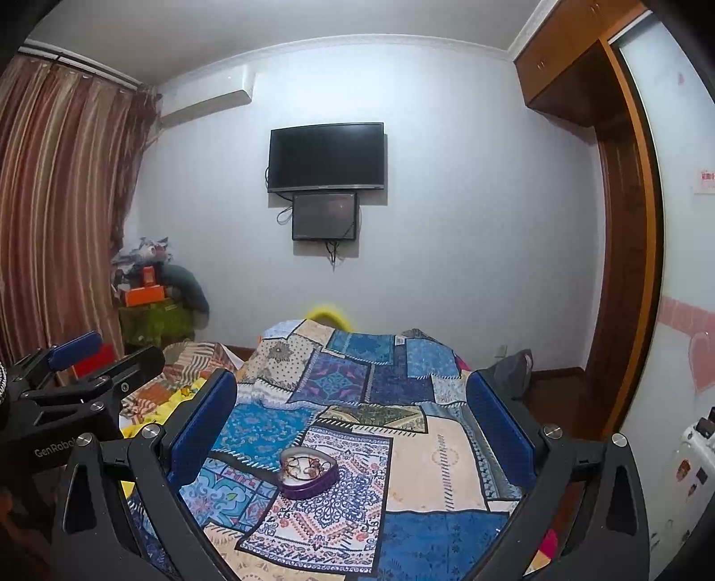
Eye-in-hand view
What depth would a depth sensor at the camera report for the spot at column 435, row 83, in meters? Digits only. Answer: 1.40
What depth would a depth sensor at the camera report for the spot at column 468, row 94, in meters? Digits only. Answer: 1.38
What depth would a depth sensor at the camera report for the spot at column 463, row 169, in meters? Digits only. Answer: 1.50
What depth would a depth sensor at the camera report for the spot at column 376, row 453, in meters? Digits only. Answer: 0.46
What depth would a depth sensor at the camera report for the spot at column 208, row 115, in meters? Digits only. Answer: 1.61
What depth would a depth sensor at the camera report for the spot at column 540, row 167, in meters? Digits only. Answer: 1.41
